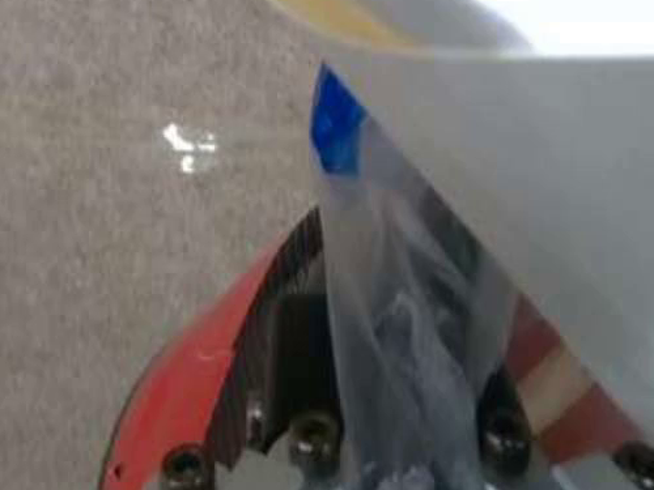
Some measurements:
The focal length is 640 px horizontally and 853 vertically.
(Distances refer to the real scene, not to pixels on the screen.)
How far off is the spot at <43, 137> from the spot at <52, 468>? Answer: About 17.7 centimetres apart.
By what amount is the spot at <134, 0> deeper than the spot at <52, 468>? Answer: 13.0 centimetres behind.
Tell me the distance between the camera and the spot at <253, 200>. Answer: It's about 51.3 centimetres away.
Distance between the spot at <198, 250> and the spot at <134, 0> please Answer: About 16.8 centimetres, straight-line.
